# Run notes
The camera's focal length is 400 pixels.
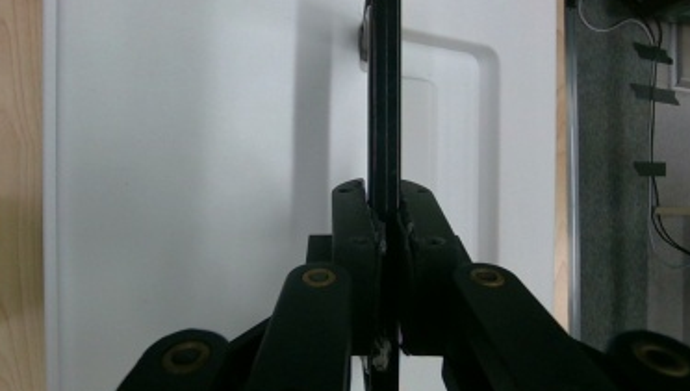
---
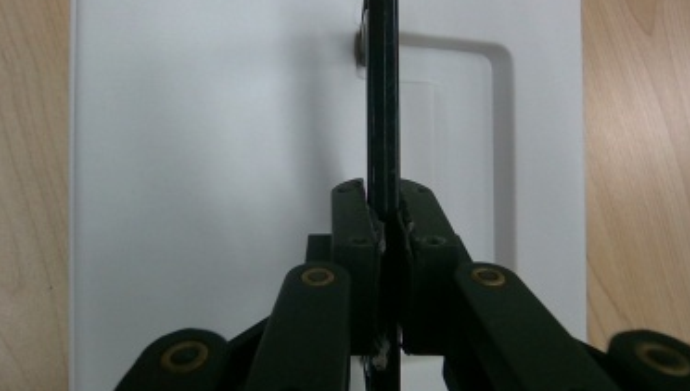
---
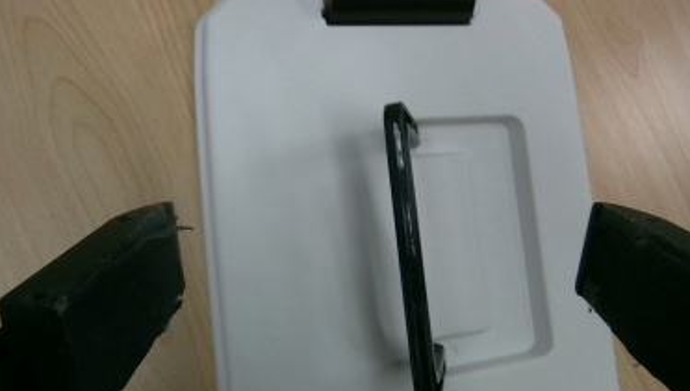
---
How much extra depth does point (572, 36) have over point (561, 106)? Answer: 0.04 meters
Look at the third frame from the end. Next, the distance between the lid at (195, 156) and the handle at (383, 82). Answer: 0.10 meters
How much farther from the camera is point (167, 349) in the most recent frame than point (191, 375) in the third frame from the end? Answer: 0.12 meters
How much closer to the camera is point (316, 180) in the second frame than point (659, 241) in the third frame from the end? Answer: 1.18 meters
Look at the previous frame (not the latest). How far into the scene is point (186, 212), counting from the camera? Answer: 0.12 meters
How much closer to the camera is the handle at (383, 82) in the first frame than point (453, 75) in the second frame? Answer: 0.05 meters
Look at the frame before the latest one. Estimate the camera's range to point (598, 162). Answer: 0.19 meters
